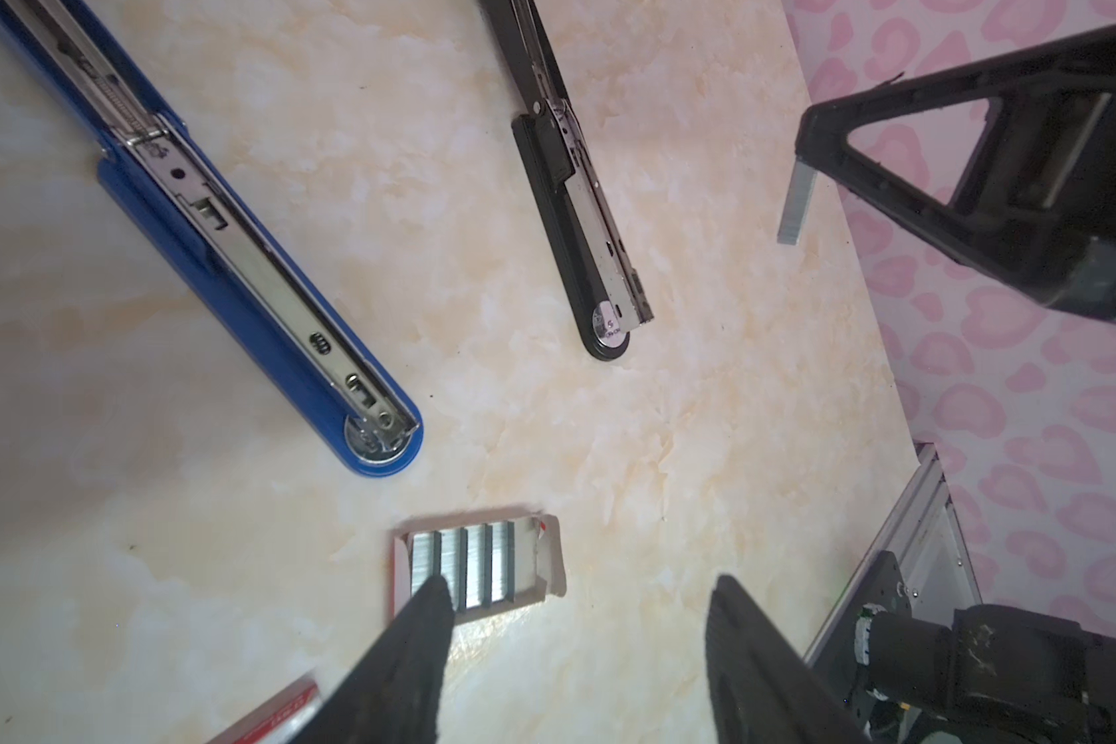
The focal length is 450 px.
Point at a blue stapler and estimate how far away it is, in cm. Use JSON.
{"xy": [157, 173], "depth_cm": 15.4}
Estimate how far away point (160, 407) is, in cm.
16.3
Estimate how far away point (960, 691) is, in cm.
31.5
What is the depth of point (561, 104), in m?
0.269
